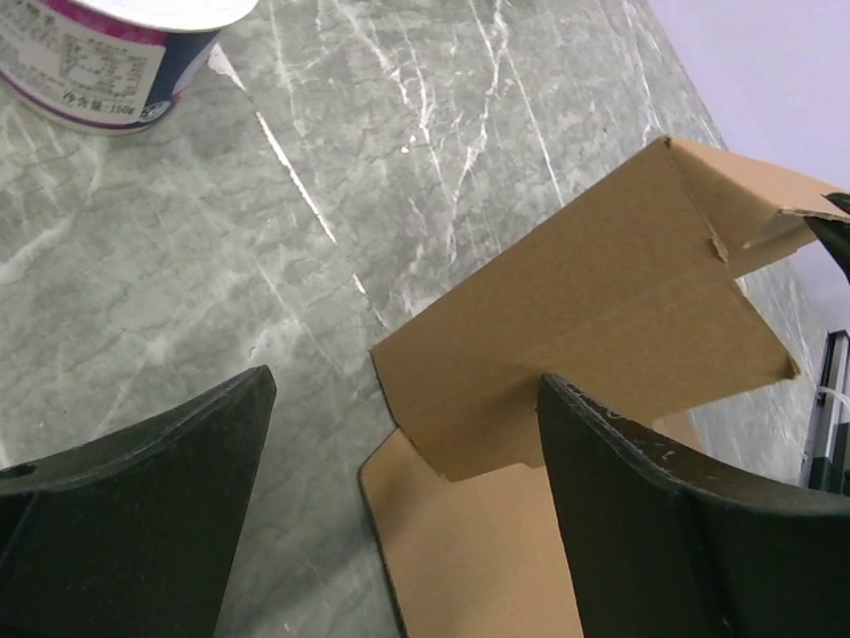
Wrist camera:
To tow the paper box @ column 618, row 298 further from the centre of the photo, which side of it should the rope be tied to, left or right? right
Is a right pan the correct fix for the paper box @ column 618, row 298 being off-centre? yes
